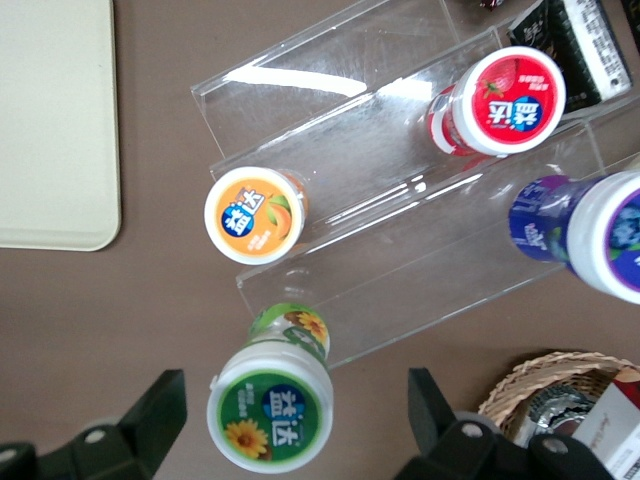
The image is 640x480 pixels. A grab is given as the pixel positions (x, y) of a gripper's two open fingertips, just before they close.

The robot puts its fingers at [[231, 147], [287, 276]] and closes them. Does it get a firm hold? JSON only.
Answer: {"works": true}

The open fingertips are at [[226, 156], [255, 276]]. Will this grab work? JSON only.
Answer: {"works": true}

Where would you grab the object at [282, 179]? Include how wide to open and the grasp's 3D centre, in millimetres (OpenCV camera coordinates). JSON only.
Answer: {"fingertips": [[236, 155], [287, 267]], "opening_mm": 77, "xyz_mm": [-39, -18, 243]}

